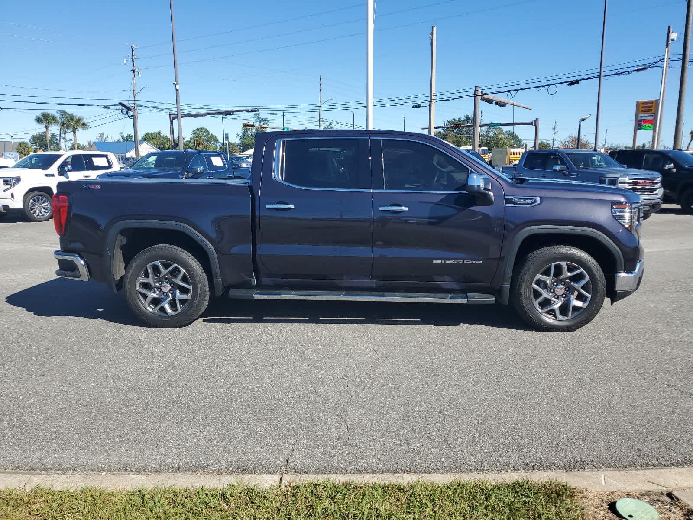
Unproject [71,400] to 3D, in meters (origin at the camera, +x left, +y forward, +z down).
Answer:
(2.02, 3.90, 1.03)

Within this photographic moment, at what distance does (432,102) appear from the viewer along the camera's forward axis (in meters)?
25.5

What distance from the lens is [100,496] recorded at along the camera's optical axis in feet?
8.91

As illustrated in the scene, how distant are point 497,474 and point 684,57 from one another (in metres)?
26.0

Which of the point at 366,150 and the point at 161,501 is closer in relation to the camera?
the point at 161,501

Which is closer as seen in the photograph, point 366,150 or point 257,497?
point 257,497

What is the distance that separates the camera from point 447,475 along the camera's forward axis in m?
2.94

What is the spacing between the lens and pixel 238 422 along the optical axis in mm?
3562

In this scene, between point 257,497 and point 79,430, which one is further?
point 79,430

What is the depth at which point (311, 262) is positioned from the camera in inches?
208

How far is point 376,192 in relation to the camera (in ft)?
17.1

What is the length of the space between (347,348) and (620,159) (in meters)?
17.0

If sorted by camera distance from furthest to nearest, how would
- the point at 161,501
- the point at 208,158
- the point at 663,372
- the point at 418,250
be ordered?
the point at 208,158, the point at 418,250, the point at 663,372, the point at 161,501

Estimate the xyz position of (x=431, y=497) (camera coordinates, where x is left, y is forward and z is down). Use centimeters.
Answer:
(-43, 271, 121)

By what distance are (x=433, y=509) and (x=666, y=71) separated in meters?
31.3

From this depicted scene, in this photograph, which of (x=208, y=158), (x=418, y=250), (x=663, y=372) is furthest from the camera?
(x=208, y=158)

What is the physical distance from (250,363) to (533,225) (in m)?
2.96

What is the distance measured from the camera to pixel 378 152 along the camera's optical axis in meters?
5.34

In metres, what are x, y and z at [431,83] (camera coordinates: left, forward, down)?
(-4.23, 26.56, -8.79)

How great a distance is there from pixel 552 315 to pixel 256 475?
3.58 metres

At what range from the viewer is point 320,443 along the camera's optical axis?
3291 mm

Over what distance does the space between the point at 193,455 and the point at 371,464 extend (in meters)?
1.06

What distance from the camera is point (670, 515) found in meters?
2.60
